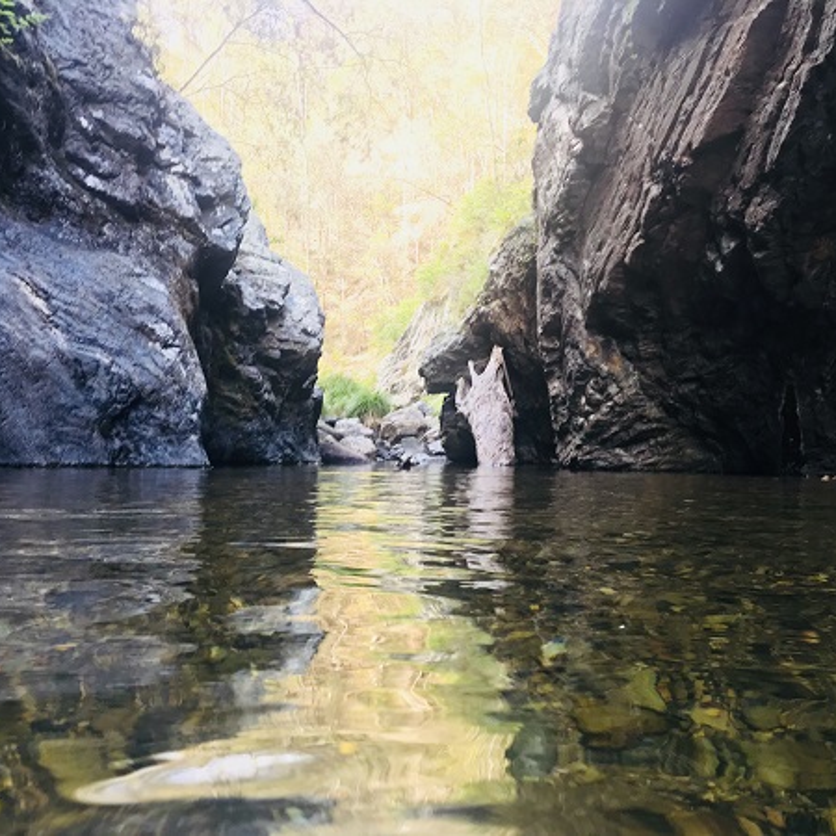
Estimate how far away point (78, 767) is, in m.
0.824
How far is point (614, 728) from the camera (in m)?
0.978
